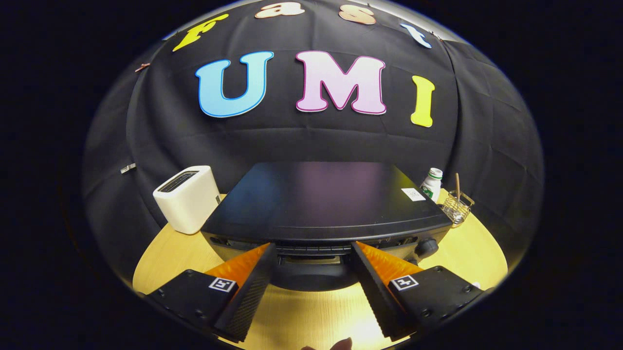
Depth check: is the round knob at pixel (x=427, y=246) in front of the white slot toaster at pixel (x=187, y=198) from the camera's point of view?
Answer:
Yes.
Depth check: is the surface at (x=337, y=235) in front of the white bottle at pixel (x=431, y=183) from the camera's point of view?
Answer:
Yes.
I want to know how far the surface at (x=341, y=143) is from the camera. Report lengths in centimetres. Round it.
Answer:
62 cm.
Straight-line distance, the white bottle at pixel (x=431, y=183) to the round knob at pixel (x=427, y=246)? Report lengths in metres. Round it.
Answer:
0.24 m.
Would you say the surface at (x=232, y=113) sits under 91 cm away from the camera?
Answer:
Yes.
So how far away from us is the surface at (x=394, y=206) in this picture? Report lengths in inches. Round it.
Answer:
8 in.
